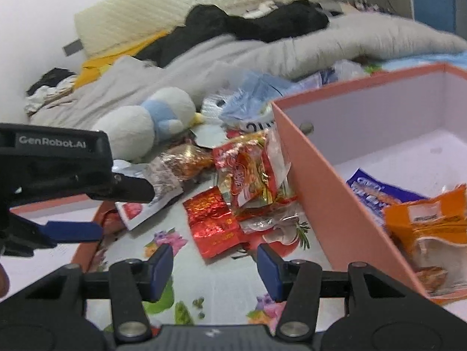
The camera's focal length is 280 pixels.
Which side edge of the image, right or left, would the blue packet located at (x=376, y=197) reach first if pushed sideways along the shortest route out?
right
To move the blue packet located at (x=376, y=197) to the centre of the picture, should it be slid left or right?
left
